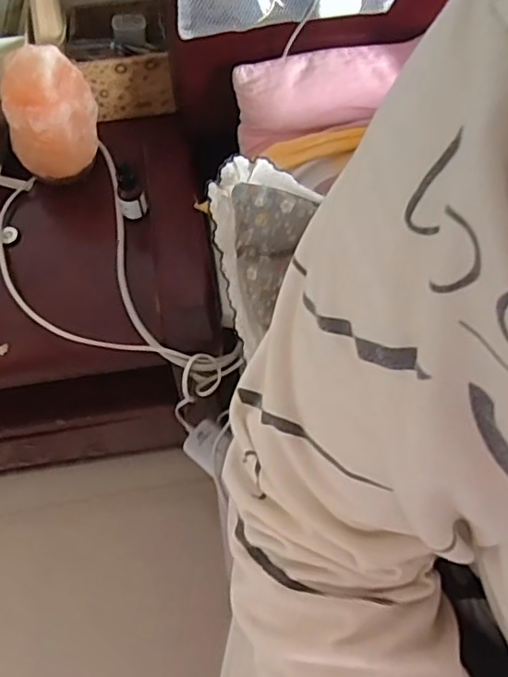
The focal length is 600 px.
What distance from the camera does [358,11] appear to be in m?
0.590

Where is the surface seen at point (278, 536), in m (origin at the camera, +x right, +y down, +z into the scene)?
(0.008, 0.080, 0.279)

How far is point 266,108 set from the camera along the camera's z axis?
65.5 centimetres

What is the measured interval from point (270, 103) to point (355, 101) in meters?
0.098

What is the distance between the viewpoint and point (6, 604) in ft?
3.661

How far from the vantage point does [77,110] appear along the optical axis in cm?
64.0

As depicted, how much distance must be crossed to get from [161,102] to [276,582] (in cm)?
63.4

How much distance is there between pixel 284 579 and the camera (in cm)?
27.7

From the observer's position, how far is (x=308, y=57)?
0.637 m

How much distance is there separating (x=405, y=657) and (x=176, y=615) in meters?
1.027

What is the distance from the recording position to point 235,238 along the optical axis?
0.593m

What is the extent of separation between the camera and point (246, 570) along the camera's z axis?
11.42 inches

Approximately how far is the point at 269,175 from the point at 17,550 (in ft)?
3.002

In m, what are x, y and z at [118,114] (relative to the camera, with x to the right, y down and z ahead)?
(-0.183, -0.307, 0.742)

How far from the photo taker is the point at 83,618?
3.803 ft

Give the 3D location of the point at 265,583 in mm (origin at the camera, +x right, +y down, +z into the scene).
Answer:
(2, 99, 279)

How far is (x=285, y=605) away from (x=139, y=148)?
63.9 centimetres
